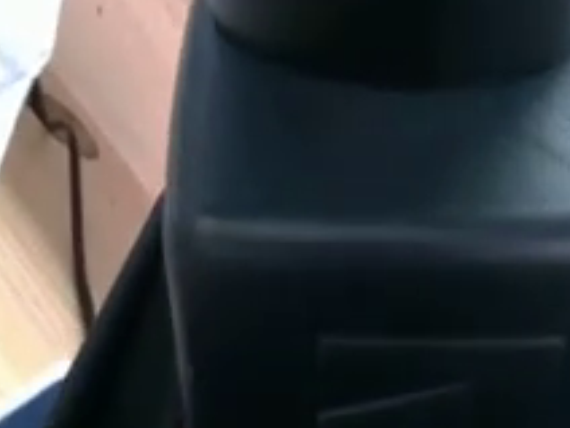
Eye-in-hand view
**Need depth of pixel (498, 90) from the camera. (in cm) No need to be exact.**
7 cm

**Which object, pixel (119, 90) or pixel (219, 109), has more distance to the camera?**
Pixel (119, 90)

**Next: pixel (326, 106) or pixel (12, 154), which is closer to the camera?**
Pixel (326, 106)

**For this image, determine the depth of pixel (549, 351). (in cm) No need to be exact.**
6 cm

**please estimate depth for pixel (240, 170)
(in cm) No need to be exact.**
6 cm

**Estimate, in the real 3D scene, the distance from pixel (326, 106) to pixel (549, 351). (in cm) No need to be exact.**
2 cm

